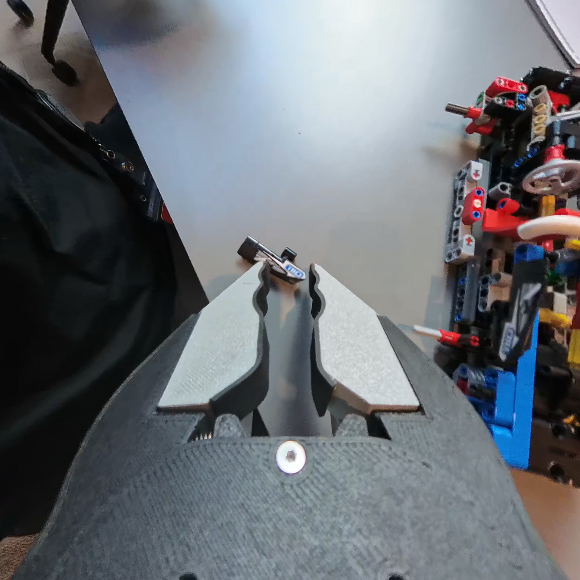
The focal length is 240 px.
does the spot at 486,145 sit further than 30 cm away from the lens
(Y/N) N
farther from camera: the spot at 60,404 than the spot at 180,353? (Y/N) Y
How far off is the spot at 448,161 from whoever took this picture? ~18.5 cm
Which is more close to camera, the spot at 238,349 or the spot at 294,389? the spot at 238,349
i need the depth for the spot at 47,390 ~14.6 cm
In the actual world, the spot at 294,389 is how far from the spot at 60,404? ~14.5 cm
